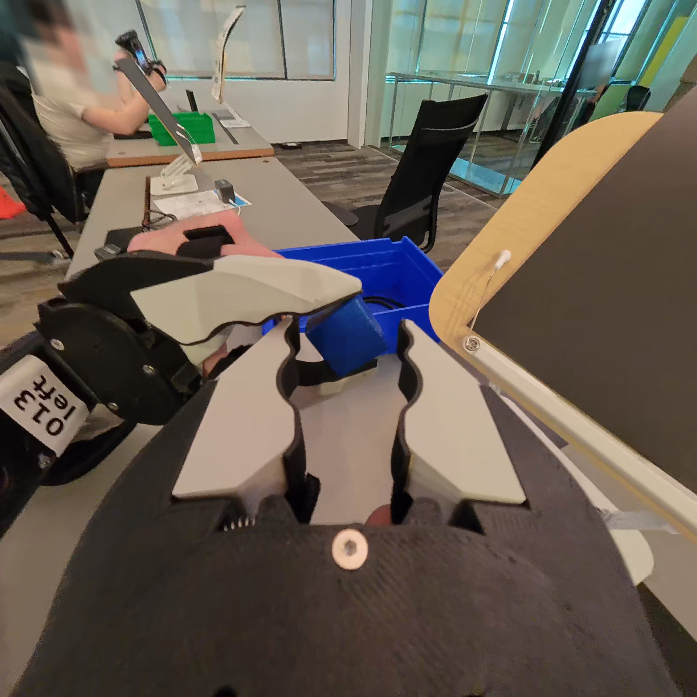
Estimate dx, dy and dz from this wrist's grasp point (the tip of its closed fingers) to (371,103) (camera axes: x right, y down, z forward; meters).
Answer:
(0.328, -3.537, 4.083)

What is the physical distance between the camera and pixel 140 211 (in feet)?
3.269

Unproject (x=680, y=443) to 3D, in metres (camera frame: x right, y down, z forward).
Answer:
(0.200, 0.057, 0.176)

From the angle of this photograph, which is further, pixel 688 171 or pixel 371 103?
pixel 371 103

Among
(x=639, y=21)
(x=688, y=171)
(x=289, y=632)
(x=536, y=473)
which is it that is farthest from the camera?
(x=639, y=21)

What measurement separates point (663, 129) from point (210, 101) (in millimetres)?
4948

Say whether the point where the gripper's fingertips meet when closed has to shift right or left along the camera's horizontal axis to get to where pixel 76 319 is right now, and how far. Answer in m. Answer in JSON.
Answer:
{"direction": "left", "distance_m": 0.118}

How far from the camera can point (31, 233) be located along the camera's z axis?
2.298m

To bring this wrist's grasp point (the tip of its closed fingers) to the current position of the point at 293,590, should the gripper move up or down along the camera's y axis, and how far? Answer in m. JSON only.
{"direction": "down", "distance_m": 0.052}

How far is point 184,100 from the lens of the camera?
3.544 m

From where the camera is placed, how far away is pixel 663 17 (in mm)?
3577

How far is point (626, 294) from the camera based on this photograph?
0.209 m

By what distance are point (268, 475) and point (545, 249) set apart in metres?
0.281

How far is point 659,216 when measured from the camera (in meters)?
0.211

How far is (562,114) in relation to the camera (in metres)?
1.233

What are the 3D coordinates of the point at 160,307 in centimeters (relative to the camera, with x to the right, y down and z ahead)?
(-7.8, -1.7, 12.1)

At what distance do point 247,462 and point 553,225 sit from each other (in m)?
0.298

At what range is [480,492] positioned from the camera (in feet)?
0.206

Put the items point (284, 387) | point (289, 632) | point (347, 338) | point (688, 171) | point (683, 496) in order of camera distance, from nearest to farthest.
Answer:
point (289, 632) < point (284, 387) < point (347, 338) < point (683, 496) < point (688, 171)

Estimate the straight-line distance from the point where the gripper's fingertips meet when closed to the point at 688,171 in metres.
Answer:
0.273

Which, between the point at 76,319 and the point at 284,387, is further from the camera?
the point at 76,319

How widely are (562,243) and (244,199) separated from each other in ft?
3.696

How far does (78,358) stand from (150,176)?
5.005 feet

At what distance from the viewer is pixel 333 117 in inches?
174.05

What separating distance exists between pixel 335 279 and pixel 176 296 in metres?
0.064

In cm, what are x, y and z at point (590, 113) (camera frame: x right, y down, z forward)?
(331.2, -320.8, 399.7)

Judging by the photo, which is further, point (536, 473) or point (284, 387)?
point (284, 387)
